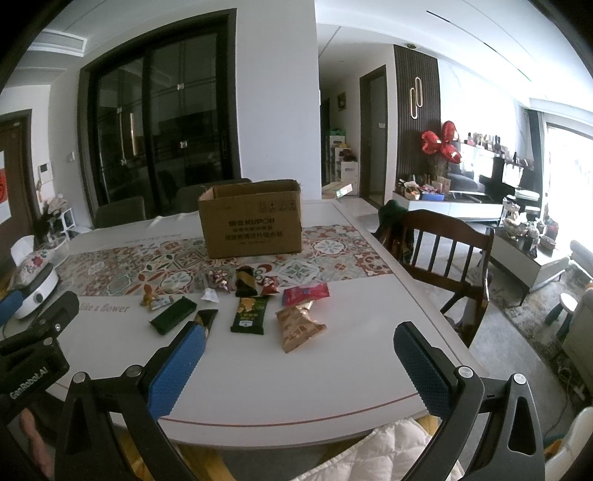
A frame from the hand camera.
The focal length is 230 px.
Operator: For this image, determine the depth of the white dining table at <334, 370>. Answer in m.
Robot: about 0.264 m
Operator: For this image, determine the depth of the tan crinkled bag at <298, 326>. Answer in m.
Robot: about 0.299 m
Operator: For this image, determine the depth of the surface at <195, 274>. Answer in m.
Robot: about 0.472 m
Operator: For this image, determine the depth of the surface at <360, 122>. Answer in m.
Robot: about 3.107 m
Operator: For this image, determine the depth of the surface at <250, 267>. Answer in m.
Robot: about 0.494 m
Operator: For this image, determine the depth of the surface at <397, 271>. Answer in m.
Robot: about 0.452 m
